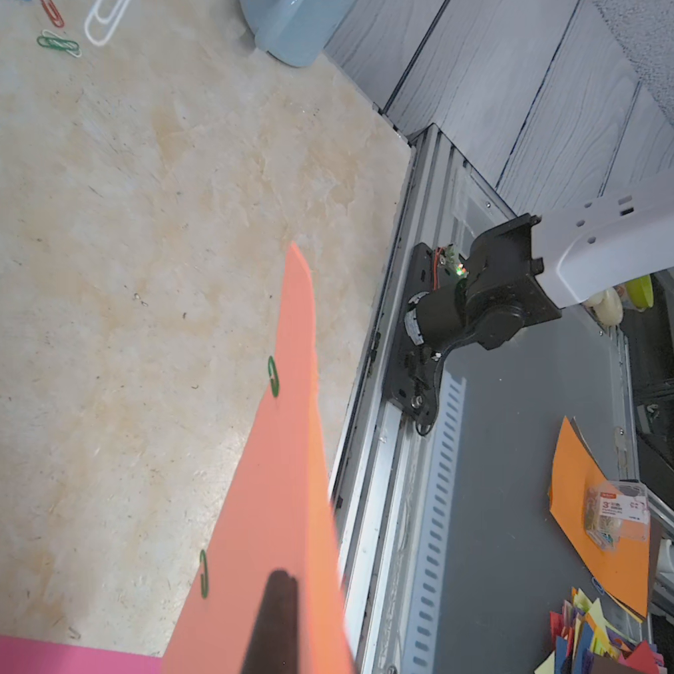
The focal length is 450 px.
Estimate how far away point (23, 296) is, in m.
0.276
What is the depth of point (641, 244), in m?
0.315
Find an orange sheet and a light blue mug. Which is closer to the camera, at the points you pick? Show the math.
Orange sheet: pixel (622, 569), depth: about 59.1 cm
Light blue mug: pixel (293, 5), depth: about 42.2 cm
Comparison: 42.2 < 59.1
Closer: light blue mug
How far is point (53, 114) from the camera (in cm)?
31.7
